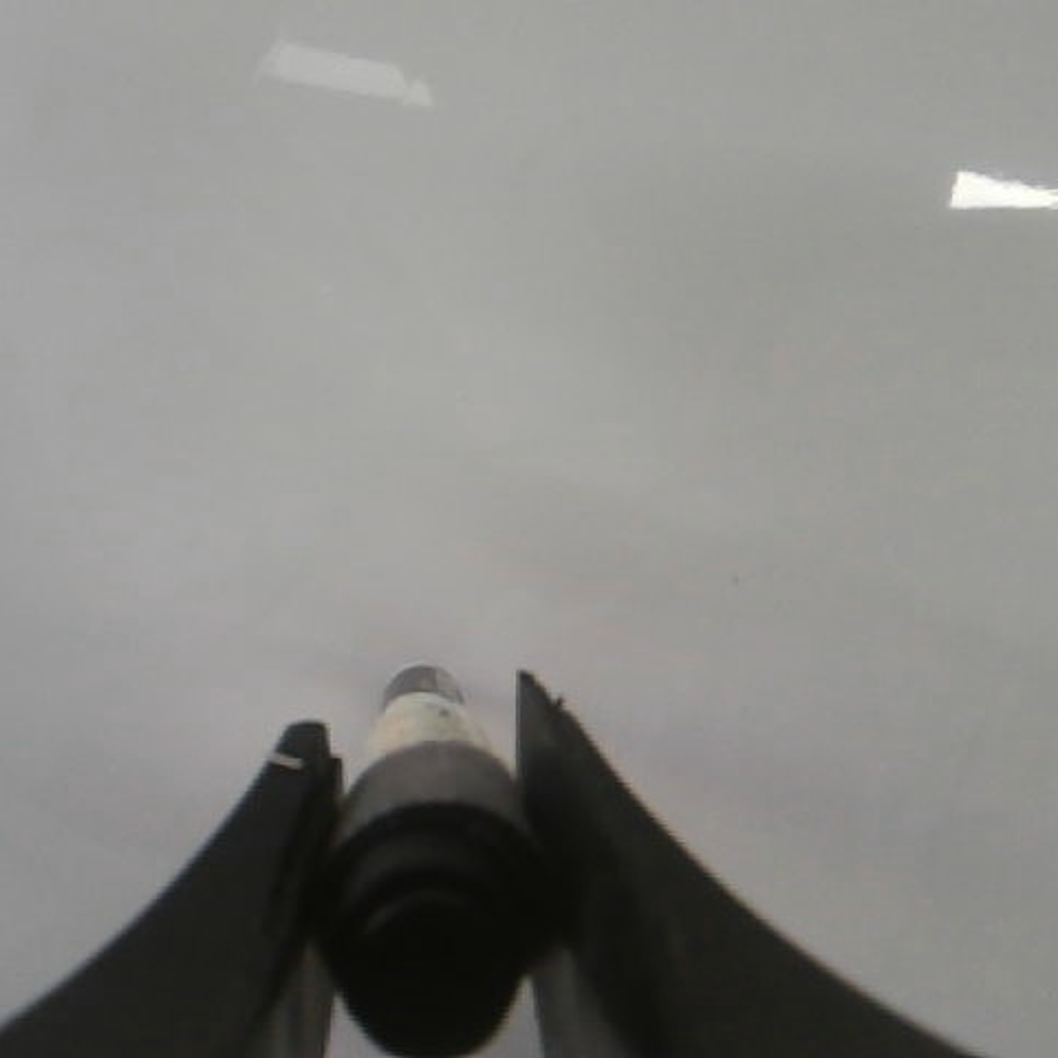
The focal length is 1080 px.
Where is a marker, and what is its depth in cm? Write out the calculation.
Pixel: (426, 862)
Opposite edges: (329, 861), (541, 861)
Size in pixels = 541 - 329 = 212 px
Physical size ≈ 1.7 cm
Distance = focal length × physical size / size in pixels = 1080 × 1.7 / 212 = 8.7 cm
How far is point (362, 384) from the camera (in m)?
0.22
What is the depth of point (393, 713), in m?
0.15
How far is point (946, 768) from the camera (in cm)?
19.4
